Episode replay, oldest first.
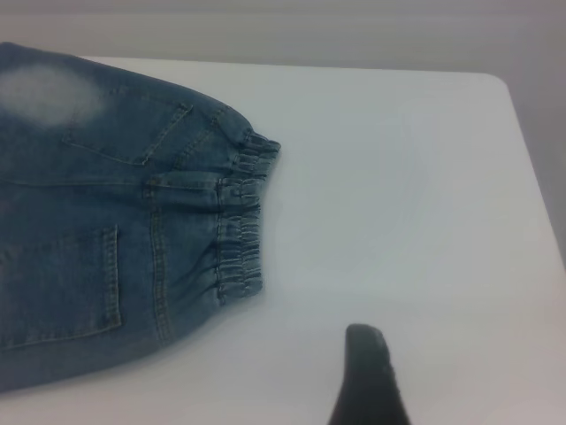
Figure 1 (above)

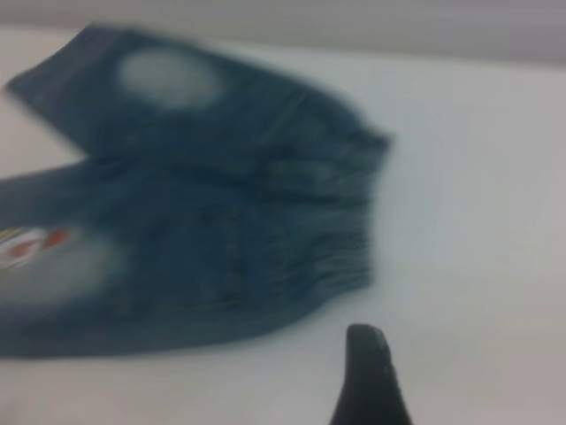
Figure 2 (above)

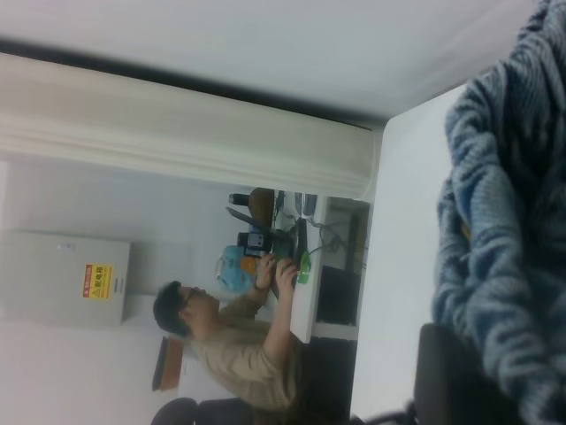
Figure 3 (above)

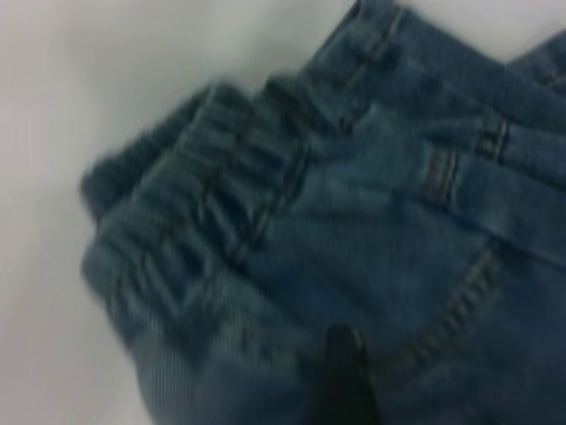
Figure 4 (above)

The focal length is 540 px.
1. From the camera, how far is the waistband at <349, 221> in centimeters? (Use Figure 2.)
53.8 centimetres
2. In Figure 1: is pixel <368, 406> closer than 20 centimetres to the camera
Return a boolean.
true
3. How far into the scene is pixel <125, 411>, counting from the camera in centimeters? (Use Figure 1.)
41.9 centimetres
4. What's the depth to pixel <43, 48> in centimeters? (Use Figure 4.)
26.7 centimetres
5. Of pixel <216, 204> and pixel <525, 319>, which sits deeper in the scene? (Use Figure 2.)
pixel <216, 204>
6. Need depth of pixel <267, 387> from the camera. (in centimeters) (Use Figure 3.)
194.4 centimetres
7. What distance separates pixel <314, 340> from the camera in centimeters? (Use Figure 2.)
46.5 centimetres
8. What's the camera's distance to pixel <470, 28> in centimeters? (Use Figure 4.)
24.5 centimetres
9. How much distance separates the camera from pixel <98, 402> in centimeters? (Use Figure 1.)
42.6 centimetres
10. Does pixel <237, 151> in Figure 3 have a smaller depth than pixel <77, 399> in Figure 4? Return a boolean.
false
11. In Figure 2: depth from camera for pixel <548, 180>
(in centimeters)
55.1 centimetres
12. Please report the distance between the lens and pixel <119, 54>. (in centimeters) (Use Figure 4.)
26.2 centimetres
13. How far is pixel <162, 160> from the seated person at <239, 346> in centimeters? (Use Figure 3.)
121.8 centimetres
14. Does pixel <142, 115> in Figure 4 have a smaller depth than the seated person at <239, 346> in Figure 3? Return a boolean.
true
